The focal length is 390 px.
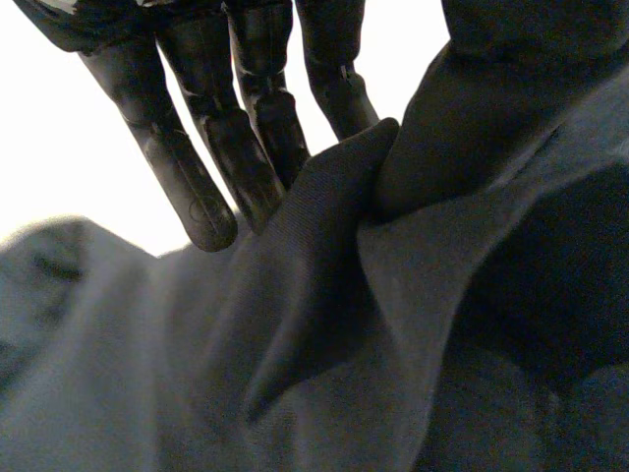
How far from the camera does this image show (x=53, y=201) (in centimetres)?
59.9

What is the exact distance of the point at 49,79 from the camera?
56.7cm

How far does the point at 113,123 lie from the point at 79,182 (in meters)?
0.108

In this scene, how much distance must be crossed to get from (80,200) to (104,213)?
4.1cm

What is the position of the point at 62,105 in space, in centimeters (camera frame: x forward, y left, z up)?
(58.0, 38.4, 20.3)

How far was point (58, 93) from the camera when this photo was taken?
575 millimetres

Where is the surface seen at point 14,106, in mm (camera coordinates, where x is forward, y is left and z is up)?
(559, 440, 194)

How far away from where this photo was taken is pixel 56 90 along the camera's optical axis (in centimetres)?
57.3

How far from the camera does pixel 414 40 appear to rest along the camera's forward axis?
74.0cm

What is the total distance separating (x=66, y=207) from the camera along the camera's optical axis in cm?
60.7

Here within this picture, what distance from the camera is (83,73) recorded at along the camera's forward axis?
58.0 centimetres

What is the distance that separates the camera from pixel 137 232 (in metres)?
0.653

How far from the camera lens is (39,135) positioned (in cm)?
57.6

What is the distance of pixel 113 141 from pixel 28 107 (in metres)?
0.118

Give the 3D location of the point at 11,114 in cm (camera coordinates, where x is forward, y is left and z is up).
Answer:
(55.9, 44.4, 18.2)
